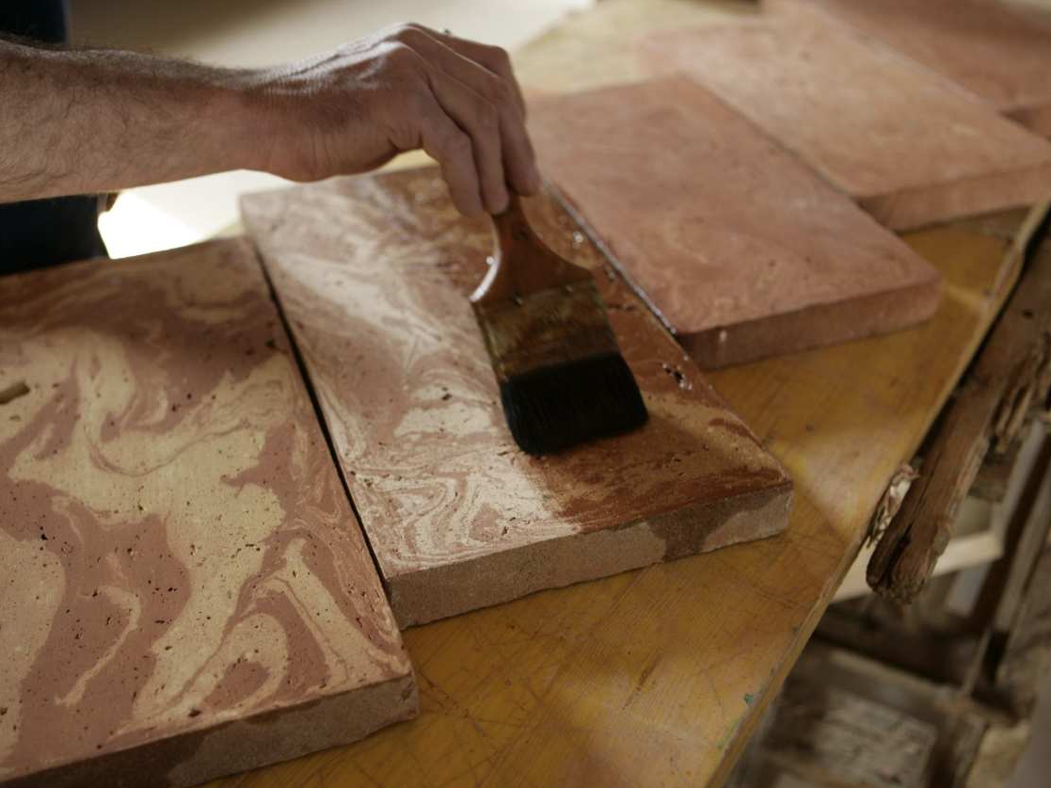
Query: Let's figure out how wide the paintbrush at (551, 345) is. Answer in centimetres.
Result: Approximately 6.5 centimetres
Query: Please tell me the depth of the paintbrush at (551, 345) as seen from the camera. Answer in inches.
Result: Approximately 28.4 inches
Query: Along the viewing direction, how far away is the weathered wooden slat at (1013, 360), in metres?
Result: Approximately 0.871 metres
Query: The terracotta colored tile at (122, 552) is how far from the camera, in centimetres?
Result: Approximately 64.4 centimetres
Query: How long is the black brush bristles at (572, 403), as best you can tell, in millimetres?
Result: Approximately 70 millimetres
